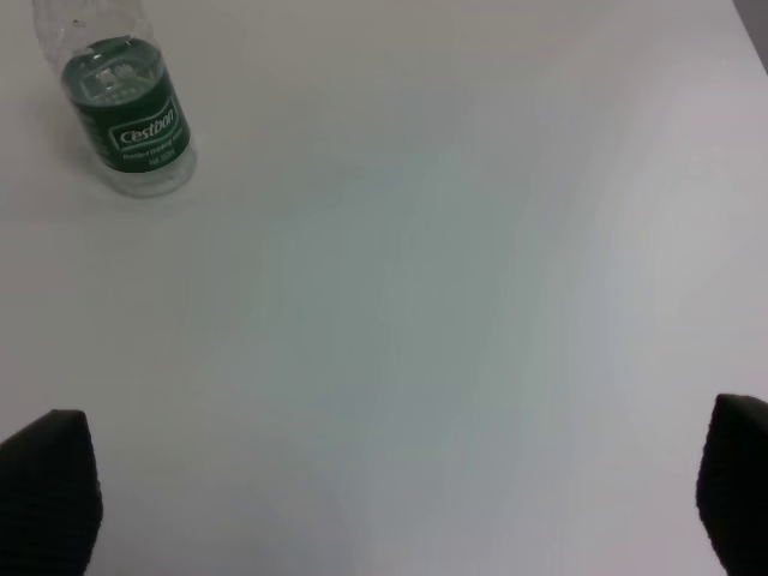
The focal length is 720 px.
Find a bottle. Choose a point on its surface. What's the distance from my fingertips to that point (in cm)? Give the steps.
Where the fingertips would meet: at (409, 478), depth ~ 12.0 cm
Bottle: at (100, 47), depth ~ 35.8 cm
Forward = object depth - fingertip depth = 35.8 - 12.0 = 23.8 cm
Right of the fingertips ~ -14.2 cm
Down from the fingertips ~ -15.1 cm
Distance = sqrt(forward**2 + right**2 + down**2) = sqrt(23.8**2 + (-14.2)**2 + (-15.1)**2) = 31.6 cm
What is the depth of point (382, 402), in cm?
35.4
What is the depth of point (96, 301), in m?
0.396
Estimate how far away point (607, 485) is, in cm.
32.5
